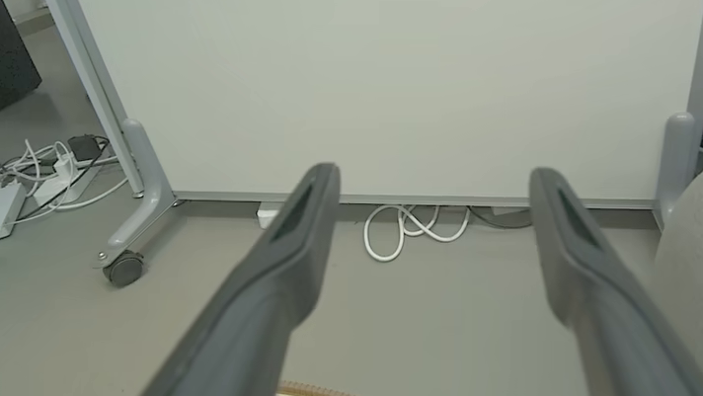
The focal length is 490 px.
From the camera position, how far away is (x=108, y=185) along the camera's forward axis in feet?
4.373

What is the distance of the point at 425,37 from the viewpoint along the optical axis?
2.296 feet

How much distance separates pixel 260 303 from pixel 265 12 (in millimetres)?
755

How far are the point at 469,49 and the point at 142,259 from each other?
72.0cm

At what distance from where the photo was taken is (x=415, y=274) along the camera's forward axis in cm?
84.2

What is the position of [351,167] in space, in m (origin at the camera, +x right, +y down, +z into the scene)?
(0.001, -0.056, 0.890)

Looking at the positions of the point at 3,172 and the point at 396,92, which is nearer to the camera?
the point at 396,92

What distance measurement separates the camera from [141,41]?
0.867 m

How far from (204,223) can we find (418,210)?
45.1 centimetres

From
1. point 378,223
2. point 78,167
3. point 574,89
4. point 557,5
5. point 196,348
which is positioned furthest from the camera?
point 78,167

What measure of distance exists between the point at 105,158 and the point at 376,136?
3.073 feet

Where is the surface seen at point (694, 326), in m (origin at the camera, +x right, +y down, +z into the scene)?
(0.272, 0.105, 0.352)

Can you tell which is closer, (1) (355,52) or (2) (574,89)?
(2) (574,89)

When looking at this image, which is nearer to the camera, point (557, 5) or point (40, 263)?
point (557, 5)

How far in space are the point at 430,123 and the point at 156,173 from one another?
0.577 meters

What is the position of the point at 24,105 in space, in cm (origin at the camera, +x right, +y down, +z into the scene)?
(-125.7, -36.5, 205.6)

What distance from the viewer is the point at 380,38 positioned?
724mm

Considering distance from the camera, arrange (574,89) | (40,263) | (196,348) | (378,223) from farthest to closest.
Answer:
(40,263) → (378,223) → (574,89) → (196,348)

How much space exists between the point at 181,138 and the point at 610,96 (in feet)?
2.530

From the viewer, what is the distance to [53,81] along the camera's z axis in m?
2.253

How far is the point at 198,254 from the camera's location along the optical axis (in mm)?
1010

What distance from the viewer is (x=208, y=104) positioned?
90.5 centimetres

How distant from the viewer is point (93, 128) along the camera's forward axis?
1.736m
